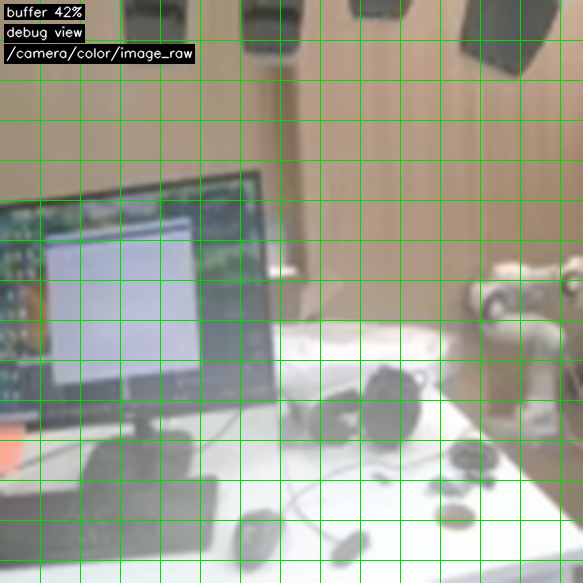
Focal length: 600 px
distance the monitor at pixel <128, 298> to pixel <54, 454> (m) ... 0.31
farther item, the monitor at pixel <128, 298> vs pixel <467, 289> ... pixel <467, 289>
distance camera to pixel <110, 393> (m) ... 1.08
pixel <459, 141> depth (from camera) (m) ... 2.71
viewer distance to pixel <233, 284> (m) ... 1.08
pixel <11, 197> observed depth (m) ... 2.55
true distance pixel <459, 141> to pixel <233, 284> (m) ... 1.91
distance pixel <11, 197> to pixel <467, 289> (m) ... 2.09
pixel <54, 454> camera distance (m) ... 1.18
